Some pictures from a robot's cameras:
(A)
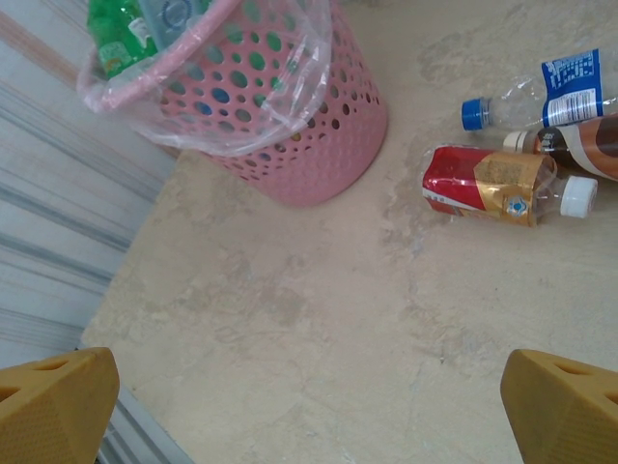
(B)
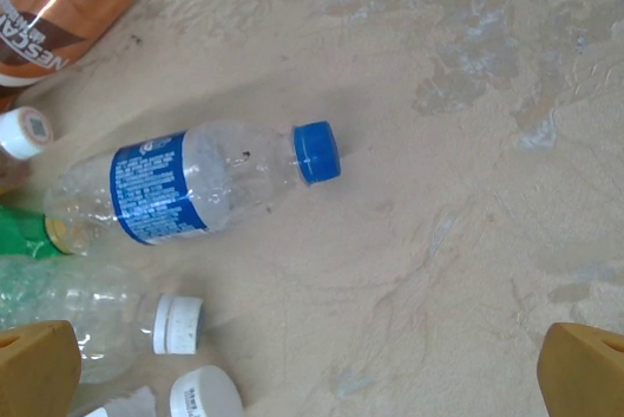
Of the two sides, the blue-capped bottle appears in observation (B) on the left.
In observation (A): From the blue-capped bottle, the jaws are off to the left as seen in the photo.
